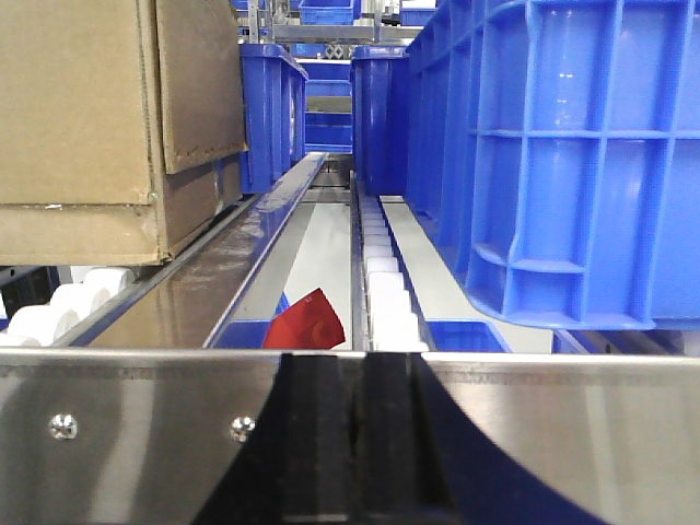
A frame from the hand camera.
**In this image, which is closer: the spot at pixel column 381, row 421 or the spot at pixel column 270, row 171? Reply in plain English.**
Between the spot at pixel column 381, row 421 and the spot at pixel column 270, row 171, the lens is nearest to the spot at pixel column 381, row 421.

**How distant is the spot at pixel column 295, row 143 from the spot at pixel column 567, row 290? Give it in cm. Reply in plain English.**
In the real scene, the spot at pixel column 567, row 290 and the spot at pixel column 295, row 143 are separated by 68.4 cm, point to point.

**Give me the direct distance from the spot at pixel column 391, row 413 to the spot at pixel column 478, row 27. Give it in cm. Reply in plain English.**
In the real scene, the spot at pixel column 391, row 413 and the spot at pixel column 478, row 27 are separated by 22.1 cm, point to point.

**Let me know the depth of the spot at pixel column 567, row 290. Give it in cm. Reply in plain English.**
The spot at pixel column 567, row 290 appears at a camera distance of 23.6 cm.

